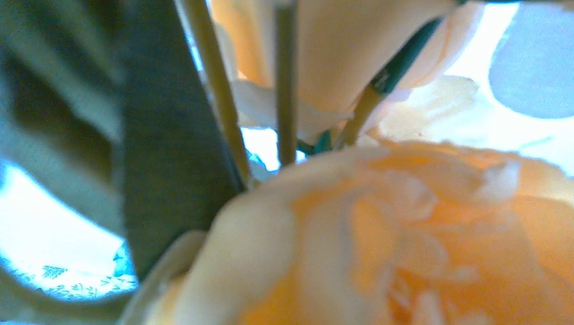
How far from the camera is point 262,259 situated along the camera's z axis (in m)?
0.06
